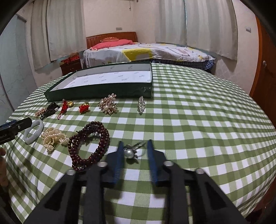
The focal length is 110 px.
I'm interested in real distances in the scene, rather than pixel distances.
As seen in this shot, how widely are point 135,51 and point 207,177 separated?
720 mm

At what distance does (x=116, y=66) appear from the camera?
37.3 cm

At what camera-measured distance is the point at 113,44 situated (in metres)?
1.765

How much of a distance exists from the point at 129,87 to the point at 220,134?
7.56 inches

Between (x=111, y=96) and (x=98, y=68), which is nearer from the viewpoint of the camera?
(x=111, y=96)

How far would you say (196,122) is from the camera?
0.156 metres

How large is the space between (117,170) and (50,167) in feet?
0.378

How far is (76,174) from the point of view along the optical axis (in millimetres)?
64

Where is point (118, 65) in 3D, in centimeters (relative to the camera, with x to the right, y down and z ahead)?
(-6.4, -20.4, 37.1)

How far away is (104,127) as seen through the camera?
16.4 cm

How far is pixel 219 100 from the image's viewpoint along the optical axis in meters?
0.206

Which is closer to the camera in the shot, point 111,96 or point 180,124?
point 180,124

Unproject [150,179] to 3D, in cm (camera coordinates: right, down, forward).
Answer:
(1.7, 6.5, 9.7)

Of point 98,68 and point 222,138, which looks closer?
point 222,138

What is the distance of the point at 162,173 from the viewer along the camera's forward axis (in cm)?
7.0

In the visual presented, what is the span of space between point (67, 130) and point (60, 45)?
2.572m

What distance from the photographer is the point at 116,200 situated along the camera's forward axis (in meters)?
0.079
